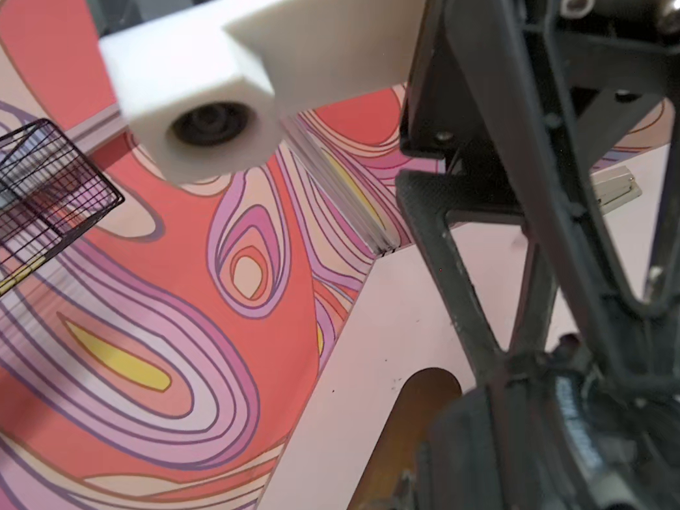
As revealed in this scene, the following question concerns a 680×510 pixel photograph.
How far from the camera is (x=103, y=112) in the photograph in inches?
26.05

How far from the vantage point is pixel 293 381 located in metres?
0.75

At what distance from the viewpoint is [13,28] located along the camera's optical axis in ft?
2.12

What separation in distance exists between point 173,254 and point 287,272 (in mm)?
188

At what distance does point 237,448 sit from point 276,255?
0.985 ft

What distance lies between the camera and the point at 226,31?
10.8cm

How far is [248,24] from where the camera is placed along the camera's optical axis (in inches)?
4.30

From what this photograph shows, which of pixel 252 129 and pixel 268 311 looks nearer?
pixel 252 129

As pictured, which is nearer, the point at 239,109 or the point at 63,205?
the point at 239,109

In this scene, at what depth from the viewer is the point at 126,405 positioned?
0.61 meters

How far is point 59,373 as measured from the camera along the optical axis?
1.911 feet

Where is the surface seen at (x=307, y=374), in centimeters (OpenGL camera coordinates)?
(-4.7, -19.1, -77.2)

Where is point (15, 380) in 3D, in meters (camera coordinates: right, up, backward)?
(-0.345, -0.128, -0.558)

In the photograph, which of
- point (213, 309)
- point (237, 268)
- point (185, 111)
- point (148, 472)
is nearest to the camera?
point (185, 111)

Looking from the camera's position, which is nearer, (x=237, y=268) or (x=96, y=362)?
(x=96, y=362)

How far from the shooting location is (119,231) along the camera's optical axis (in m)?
0.68

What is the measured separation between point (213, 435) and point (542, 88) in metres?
0.67

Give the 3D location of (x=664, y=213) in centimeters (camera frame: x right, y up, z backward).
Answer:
(6.6, 0.8, -7.8)

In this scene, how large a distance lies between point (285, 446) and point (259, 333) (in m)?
0.17

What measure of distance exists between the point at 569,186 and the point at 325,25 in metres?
0.07

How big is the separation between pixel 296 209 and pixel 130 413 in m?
0.42

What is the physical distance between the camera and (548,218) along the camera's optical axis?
0.258 feet

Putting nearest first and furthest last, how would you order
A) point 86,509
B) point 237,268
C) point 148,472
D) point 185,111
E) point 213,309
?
point 185,111 < point 86,509 < point 148,472 < point 213,309 < point 237,268
